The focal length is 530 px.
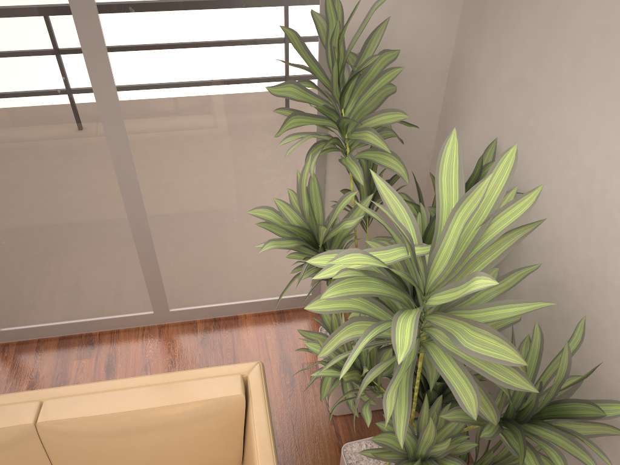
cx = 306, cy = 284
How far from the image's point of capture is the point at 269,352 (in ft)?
11.0

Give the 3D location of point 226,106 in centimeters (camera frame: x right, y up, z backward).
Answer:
(-38, 84, -254)

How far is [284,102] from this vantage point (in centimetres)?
258

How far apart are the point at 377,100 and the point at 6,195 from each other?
187cm

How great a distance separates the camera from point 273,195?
9.65 feet

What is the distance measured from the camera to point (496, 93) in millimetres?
2200

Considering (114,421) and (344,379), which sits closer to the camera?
(344,379)

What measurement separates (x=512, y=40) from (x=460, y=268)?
4.23 feet

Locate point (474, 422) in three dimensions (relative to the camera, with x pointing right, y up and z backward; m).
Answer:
(0.49, -0.41, -1.57)

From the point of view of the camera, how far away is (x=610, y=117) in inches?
62.3

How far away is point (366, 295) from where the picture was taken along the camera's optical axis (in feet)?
4.22

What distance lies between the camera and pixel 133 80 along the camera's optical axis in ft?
7.81

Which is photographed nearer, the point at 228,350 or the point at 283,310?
the point at 228,350

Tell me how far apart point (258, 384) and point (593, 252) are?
1.33 metres

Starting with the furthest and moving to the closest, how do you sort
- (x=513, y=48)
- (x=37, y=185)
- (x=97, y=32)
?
(x=37, y=185)
(x=97, y=32)
(x=513, y=48)

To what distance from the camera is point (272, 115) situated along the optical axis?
2.61m

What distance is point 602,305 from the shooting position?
1.71m

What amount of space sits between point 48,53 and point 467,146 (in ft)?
6.19

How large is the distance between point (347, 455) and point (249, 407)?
26.2 inches

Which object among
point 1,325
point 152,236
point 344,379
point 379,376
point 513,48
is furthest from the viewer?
point 1,325

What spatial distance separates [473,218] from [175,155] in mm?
1889

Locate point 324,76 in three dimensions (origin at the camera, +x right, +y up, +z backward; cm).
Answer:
(7, 80, -206)

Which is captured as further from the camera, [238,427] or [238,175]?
[238,175]
